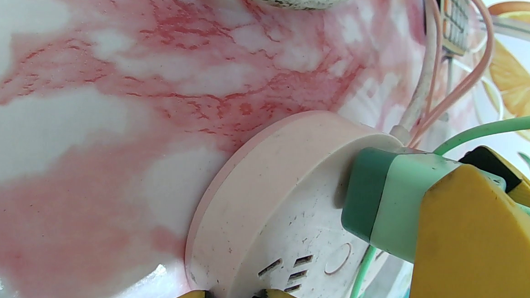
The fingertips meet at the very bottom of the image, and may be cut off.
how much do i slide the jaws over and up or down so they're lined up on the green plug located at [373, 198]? 4.8 cm right, 3.1 cm up
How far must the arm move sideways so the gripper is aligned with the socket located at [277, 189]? 1.8 cm right
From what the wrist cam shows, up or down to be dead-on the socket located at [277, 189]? Up
